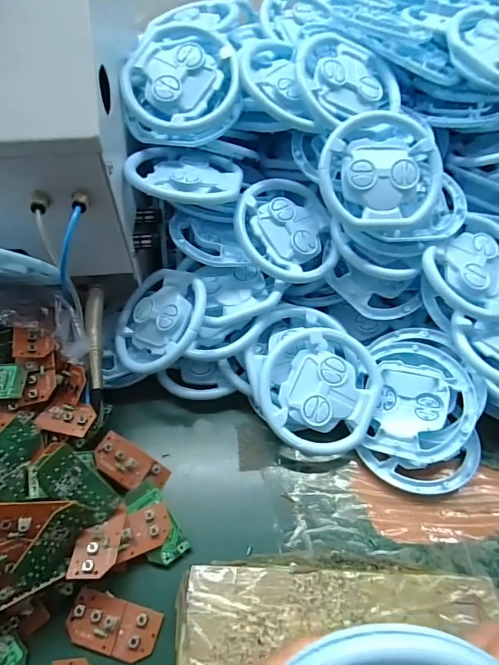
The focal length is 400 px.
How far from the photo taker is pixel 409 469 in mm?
331

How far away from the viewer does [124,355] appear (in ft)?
1.212

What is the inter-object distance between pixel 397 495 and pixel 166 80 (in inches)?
15.74

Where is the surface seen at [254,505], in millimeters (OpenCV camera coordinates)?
(4, 137, 319)

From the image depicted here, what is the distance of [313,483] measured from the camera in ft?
1.092

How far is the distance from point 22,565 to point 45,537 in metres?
0.021

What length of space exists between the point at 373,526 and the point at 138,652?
18.3cm

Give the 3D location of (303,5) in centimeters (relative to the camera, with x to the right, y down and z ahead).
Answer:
(5.4, -33.2, 41.0)

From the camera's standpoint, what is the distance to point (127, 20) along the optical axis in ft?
1.517

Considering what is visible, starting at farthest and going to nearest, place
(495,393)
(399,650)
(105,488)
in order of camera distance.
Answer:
(495,393), (105,488), (399,650)

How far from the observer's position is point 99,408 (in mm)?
333

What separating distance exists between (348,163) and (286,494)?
0.909 feet

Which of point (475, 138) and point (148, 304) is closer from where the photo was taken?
point (148, 304)

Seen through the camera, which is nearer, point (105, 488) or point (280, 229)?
point (105, 488)

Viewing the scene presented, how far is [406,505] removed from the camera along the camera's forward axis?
1.055ft

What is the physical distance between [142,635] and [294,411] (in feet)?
0.611

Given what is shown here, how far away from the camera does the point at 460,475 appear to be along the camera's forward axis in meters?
0.327

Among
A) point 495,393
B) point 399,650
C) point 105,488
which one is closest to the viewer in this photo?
point 399,650

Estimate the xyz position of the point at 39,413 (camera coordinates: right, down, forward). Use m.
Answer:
(-0.165, 0.064, 0.318)

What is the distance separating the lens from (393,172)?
339 millimetres

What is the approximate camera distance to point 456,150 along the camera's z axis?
439mm

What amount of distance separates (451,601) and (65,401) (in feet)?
1.004

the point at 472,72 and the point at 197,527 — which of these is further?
the point at 472,72
